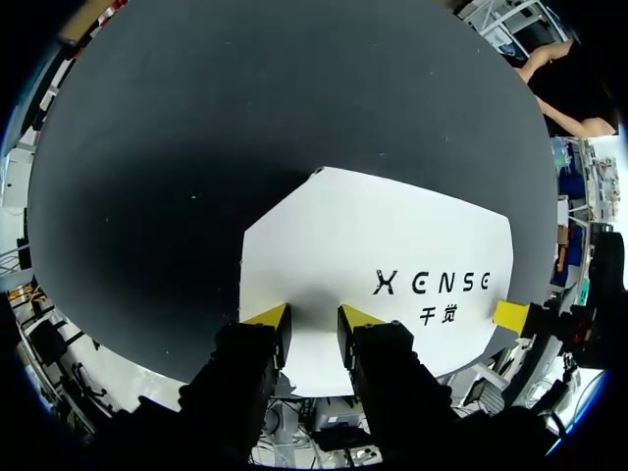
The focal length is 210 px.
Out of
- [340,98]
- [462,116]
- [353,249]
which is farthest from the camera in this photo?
[462,116]

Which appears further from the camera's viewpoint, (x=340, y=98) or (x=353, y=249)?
(x=340, y=98)

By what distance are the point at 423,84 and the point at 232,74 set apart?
0.19m

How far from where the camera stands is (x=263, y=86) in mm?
135

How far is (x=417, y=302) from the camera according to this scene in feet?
0.42

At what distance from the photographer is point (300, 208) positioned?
11.2cm

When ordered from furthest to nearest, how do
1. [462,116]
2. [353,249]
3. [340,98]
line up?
[462,116] → [340,98] → [353,249]

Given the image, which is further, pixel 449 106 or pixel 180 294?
pixel 449 106

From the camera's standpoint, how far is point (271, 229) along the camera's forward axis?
110 millimetres

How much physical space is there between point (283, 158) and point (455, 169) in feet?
0.54

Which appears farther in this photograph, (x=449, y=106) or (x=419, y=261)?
(x=449, y=106)

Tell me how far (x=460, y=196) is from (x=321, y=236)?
0.512 feet

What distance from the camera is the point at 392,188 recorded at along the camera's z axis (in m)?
0.12

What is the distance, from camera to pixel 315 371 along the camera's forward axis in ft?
0.39

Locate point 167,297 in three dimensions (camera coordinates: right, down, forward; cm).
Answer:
(-12.1, 5.5, 13.1)

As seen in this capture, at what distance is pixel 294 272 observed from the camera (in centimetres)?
11.4

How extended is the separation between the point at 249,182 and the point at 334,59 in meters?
0.14

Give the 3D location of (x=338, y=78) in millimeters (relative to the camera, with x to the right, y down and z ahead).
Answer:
(19, -131, 144)

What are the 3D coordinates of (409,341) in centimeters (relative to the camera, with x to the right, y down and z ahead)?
(3.7, 4.4, 6.7)

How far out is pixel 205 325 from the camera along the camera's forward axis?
0.14m

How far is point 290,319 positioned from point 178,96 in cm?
19.8

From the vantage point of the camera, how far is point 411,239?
0.12 metres

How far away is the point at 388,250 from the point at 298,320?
6.9 centimetres
